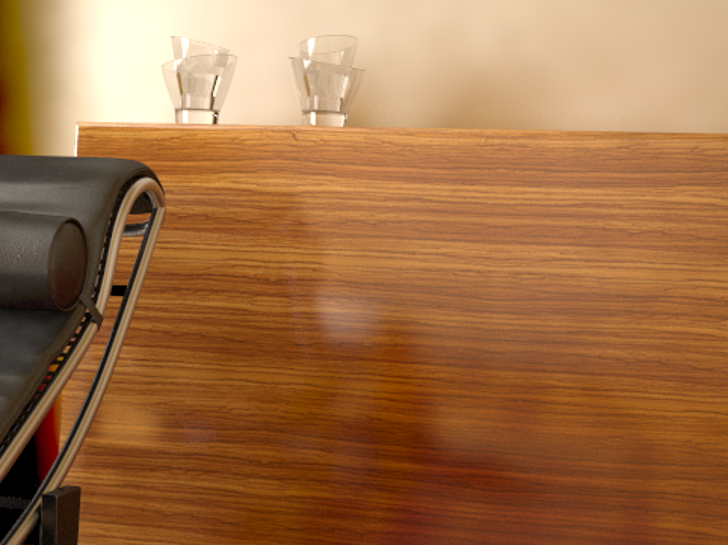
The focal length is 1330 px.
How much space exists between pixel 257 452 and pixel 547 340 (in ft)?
1.88

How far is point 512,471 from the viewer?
2.40 meters

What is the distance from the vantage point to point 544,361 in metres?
2.38

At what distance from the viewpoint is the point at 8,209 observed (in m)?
1.94

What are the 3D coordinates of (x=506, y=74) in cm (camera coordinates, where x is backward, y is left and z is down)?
(-283, -30, -42)

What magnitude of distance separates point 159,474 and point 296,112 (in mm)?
864

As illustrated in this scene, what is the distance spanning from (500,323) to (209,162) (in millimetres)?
623

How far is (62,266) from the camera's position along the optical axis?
5.86 feet

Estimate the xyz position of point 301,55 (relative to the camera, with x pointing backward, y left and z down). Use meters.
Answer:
(-2.60, 0.12, -0.43)

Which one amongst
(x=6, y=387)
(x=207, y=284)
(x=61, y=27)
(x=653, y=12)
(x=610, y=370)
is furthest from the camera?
(x=61, y=27)

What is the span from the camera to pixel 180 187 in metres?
2.52

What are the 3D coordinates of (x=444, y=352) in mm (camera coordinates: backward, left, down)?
(-2422, -144, 142)

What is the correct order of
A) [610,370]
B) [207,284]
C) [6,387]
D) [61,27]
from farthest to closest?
[61,27] > [207,284] > [610,370] > [6,387]

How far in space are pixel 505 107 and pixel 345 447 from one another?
0.84 meters

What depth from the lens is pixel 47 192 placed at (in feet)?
6.40

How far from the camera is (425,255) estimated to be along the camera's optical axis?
243cm

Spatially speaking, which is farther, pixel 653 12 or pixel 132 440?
pixel 653 12

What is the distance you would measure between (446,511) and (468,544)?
0.23ft

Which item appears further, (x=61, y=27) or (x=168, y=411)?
(x=61, y=27)

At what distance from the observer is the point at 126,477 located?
2551mm

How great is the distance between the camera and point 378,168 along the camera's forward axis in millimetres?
2443

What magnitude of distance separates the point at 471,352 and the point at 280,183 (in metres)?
0.47
